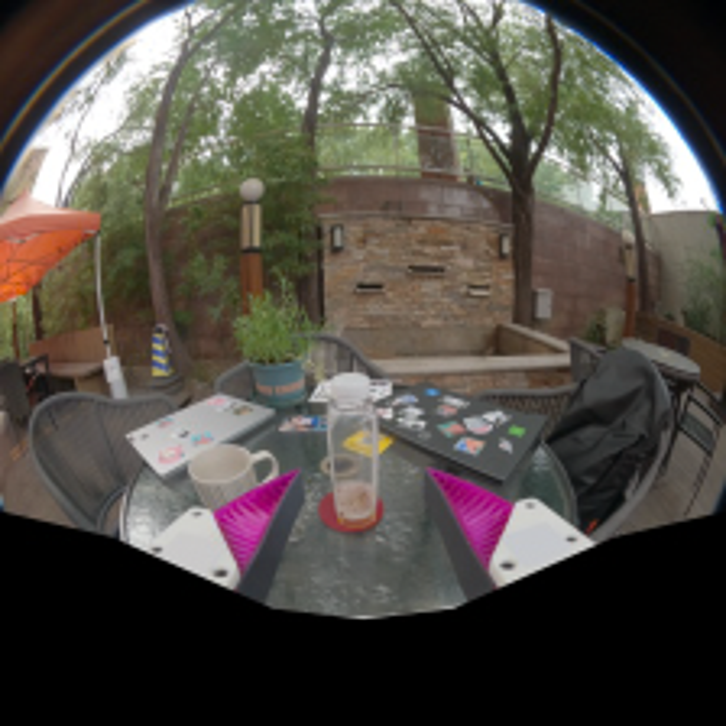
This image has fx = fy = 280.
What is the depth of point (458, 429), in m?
0.507
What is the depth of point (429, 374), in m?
1.818
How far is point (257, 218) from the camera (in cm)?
208.7
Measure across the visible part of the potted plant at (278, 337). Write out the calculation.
True size ≈ 27.4 cm
Edge pixels: (262, 294), (301, 398)
Size in pixels = √((301 - 262)² + (398 - 294)²) = 111 px
